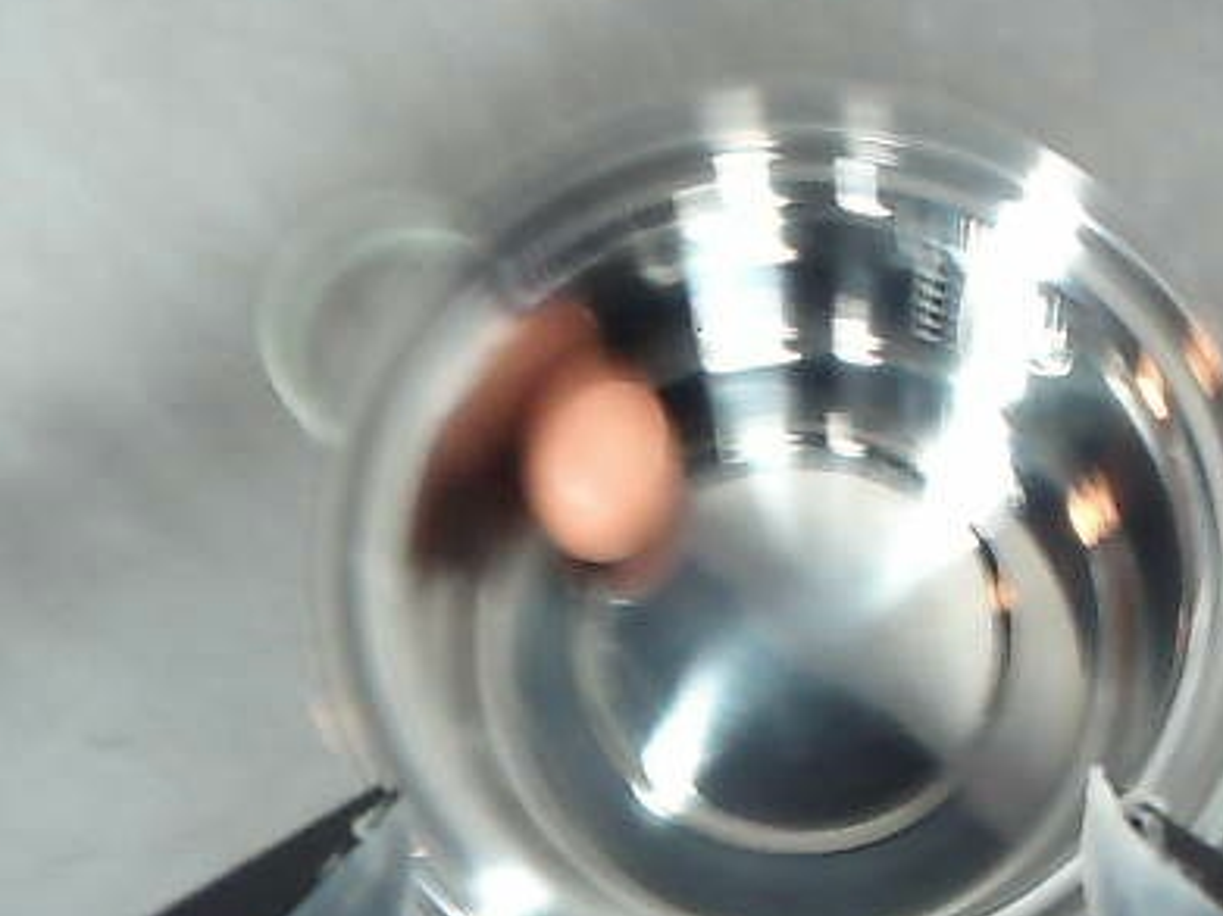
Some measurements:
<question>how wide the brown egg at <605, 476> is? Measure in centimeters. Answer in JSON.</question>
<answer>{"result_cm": 4.4}</answer>
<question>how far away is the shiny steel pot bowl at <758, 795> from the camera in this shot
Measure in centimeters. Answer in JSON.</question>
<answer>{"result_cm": 42.5}</answer>
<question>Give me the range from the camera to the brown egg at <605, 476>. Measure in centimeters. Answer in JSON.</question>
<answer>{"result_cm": 39.1}</answer>
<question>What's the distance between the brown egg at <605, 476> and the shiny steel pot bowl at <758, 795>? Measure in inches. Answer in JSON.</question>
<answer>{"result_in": 4.3}</answer>
